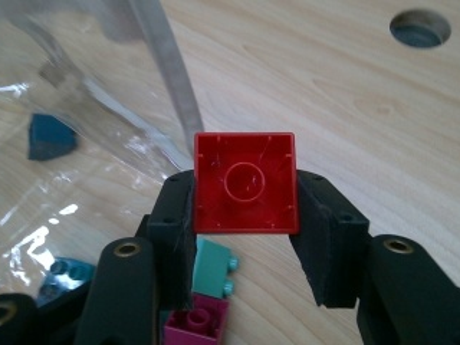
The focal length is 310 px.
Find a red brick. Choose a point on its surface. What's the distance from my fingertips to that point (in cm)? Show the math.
Where the fingertips would meet: at (241, 196), depth ≈ 11.2 cm
Red brick: at (243, 184), depth ≈ 10.1 cm
Ahead = object depth - fingertip depth = 10.1 - 11.2 = -1.1 cm
Right of the fingertips ≈ 0.0 cm
Down from the fingertips ≈ -0.5 cm
Distance = √(ahead² + right² + down²) = √((-1.1)² + 0.0² + (-0.5)²) = 1.2 cm
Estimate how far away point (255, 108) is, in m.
0.265
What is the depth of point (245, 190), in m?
0.100
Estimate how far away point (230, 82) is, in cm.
28.0
